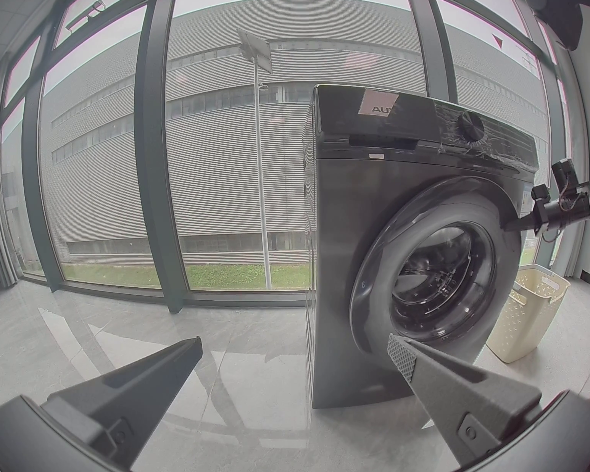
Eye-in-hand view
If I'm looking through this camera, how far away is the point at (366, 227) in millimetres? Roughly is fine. 328
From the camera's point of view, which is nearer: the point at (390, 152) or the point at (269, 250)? point at (390, 152)
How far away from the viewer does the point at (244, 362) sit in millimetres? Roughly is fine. 699
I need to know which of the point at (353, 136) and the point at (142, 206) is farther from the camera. point at (142, 206)
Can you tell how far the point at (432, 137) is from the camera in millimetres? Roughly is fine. 271
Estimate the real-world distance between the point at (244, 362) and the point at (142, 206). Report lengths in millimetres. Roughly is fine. 856
